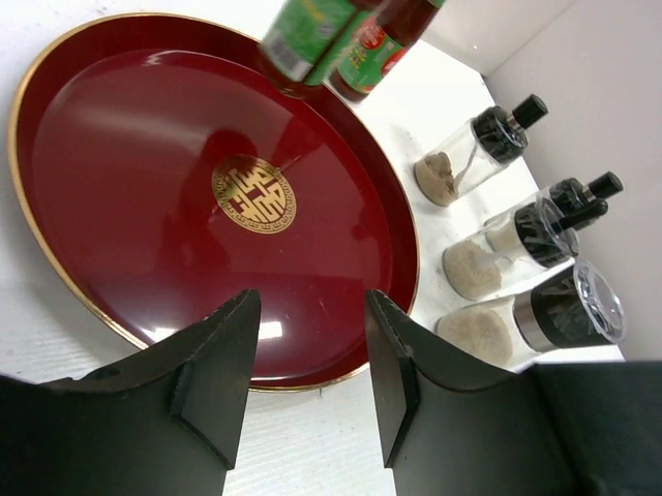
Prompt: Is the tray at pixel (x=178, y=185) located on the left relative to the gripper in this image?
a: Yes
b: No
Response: a

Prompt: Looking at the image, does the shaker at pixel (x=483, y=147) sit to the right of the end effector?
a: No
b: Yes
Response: b

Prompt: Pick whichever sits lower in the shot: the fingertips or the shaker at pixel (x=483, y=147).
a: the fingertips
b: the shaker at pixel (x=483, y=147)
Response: a

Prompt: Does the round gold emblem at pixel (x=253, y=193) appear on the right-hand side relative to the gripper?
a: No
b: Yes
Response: a

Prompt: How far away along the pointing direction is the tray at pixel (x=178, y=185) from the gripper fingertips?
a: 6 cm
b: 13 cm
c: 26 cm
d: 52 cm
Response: b

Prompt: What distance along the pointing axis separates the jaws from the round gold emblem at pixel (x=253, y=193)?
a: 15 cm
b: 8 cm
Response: a

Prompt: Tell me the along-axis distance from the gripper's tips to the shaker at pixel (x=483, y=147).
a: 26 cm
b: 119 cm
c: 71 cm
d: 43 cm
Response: a

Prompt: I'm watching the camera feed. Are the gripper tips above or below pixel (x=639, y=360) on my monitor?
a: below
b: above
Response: b

